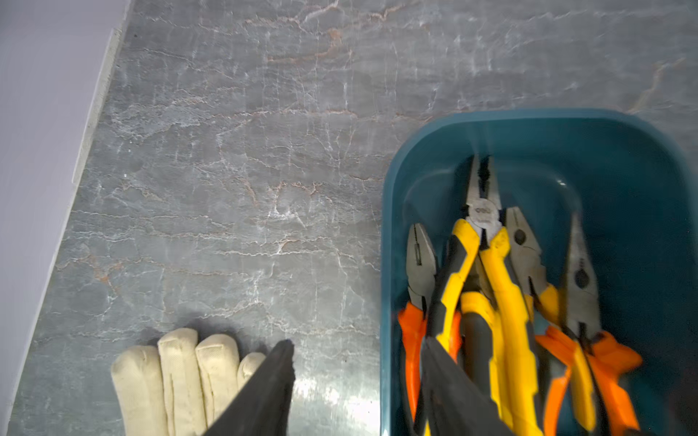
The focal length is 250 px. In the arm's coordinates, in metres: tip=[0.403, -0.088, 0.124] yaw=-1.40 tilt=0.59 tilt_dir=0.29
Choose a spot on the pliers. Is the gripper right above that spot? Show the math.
Pliers: pixel (582, 356)
Spot straight below the gripper: (362, 296)
Offset right in the image ~ 0.136 m
Offset up in the image ~ -0.024 m
Image right, in the arm's axes = (cos(yaw), sin(yaw)) = (cos(-1.40), sin(-1.40)) = (0.170, -0.985)
Image up, in the arm's axes = (-sin(yaw), cos(yaw)) = (0.985, 0.170)
Move = offset right * image right + offset up * image up = 0.136 * (0.170, -0.985) + (-0.024) * (0.985, 0.170) = (-0.001, -0.138) m
New position = tip + move = (0.403, -0.088) + (-0.001, -0.138) = (0.402, -0.226) m
Distance to move = sqrt((-0.001)**2 + (-0.138)**2) = 0.138 m
Lined up (within 0.02 m)? 0.138 >= 0.02, so no
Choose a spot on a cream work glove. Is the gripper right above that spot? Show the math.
Cream work glove: pixel (177, 383)
Spot straight below the gripper: (362, 296)
Offset right in the image ~ -0.152 m
Offset up in the image ~ -0.067 m
Image right, in the arm's axes = (cos(yaw), sin(yaw)) = (cos(-1.40), sin(-1.40)) = (0.170, -0.985)
Image up, in the arm's axes = (-sin(yaw), cos(yaw)) = (0.985, 0.170)
Move = offset right * image right + offset up * image up = -0.152 * (0.170, -0.985) + (-0.067) * (0.985, 0.170) = (-0.092, 0.138) m
New position = tip + move = (0.403, -0.088) + (-0.092, 0.138) = (0.311, 0.050) m
Distance to move = sqrt((-0.092)**2 + 0.138**2) = 0.166 m
Lined up (within 0.02 m)? 0.166 >= 0.02, so no
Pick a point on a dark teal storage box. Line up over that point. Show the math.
Dark teal storage box: pixel (592, 158)
Spot straight below the gripper: (362, 296)
Offset right in the image ~ 0.154 m
Offset up in the image ~ 0.093 m
Image right, in the arm's axes = (cos(yaw), sin(yaw)) = (cos(-1.40), sin(-1.40)) = (0.170, -0.985)
Image up, in the arm's axes = (-sin(yaw), cos(yaw)) = (0.985, 0.170)
Move = offset right * image right + offset up * image up = 0.154 * (0.170, -0.985) + 0.093 * (0.985, 0.170) = (0.118, -0.136) m
New position = tip + move = (0.403, -0.088) + (0.118, -0.136) = (0.521, -0.224) m
Distance to move = sqrt(0.118**2 + (-0.136)**2) = 0.180 m
Lined up already (within 0.02 m)? 0.180 >= 0.02, so no
